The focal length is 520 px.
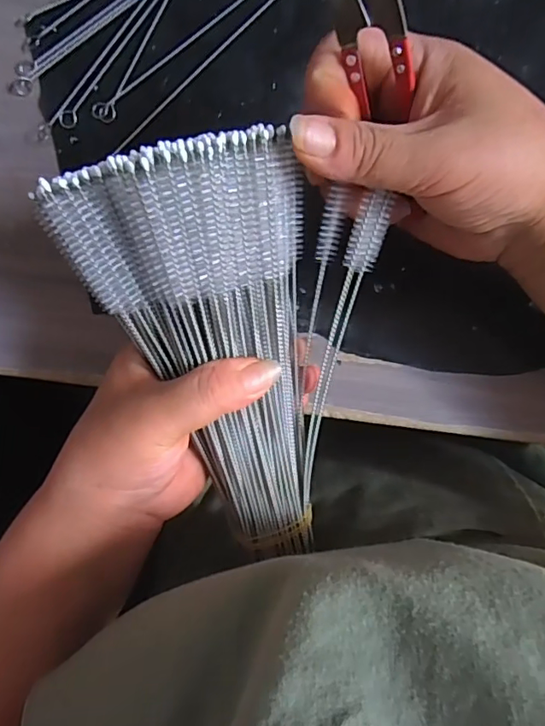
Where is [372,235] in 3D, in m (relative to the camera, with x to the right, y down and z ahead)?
(0.042, -0.054, 0.219)

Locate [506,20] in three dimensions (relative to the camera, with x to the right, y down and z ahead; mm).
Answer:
(128, -187, 282)

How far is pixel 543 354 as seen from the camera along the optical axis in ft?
0.888

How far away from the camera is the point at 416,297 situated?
11.23 inches

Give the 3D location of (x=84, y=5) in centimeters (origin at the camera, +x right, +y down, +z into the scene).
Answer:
(-11.4, -21.6, 31.3)

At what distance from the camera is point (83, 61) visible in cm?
31.5

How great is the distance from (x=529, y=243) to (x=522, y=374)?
0.303 ft

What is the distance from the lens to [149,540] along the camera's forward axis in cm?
26.0

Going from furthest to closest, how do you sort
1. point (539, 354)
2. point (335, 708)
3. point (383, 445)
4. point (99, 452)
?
point (383, 445) → point (539, 354) → point (99, 452) → point (335, 708)

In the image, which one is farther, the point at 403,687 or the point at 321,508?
the point at 321,508

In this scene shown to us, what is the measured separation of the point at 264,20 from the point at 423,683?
32.9 centimetres

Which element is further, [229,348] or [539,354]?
[539,354]

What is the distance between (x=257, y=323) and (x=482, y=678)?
6.12 inches

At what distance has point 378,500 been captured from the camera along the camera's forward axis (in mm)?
314

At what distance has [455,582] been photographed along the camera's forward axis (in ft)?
0.544

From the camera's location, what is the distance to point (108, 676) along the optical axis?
0.614 feet

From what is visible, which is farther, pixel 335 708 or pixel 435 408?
pixel 435 408

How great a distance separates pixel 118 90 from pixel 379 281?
19.6 cm

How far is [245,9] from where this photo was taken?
0.301m

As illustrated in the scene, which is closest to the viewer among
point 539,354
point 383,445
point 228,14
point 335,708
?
point 335,708

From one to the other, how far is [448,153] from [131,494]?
0.190m

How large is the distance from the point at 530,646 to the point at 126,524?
0.171 metres

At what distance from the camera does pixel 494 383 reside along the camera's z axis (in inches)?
10.96
